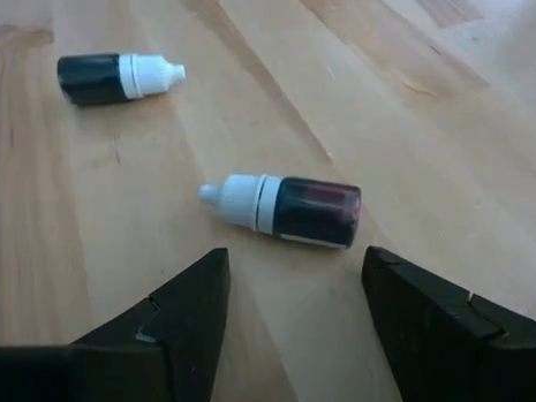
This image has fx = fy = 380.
**Question:** Lining up with the small dark vial at pixel (x=318, y=205) — what's the left/right and up/down move for the gripper (cm)? Reply in plain English.
**Answer:** Relative to where the gripper currently aims, the small dark vial at pixel (x=318, y=205) lies 0 cm right and 2 cm up.

**Question:** How should I move, left or right, to get my gripper in line with the white cap at pixel (x=241, y=197)? Reply in plain English.
**Answer:** Measured against the claw, the white cap at pixel (x=241, y=197) lies left.

